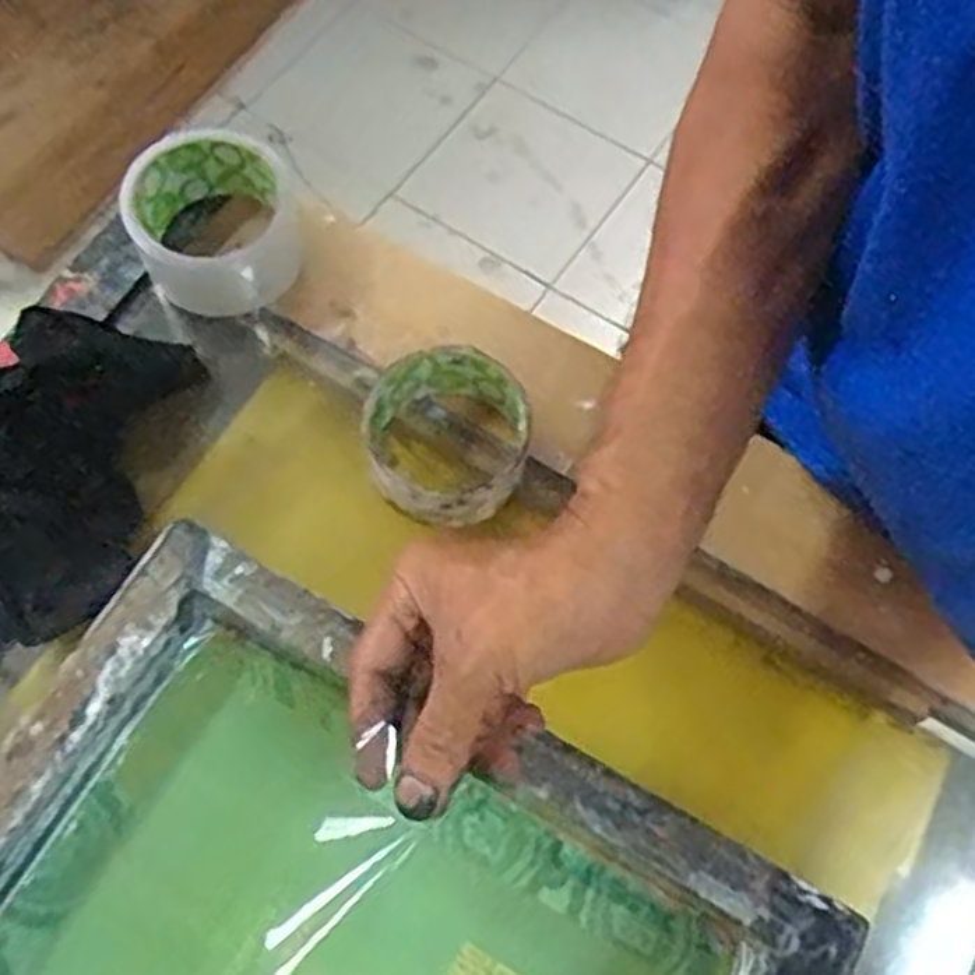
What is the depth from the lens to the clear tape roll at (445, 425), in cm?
51.5
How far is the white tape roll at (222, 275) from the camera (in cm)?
55.7
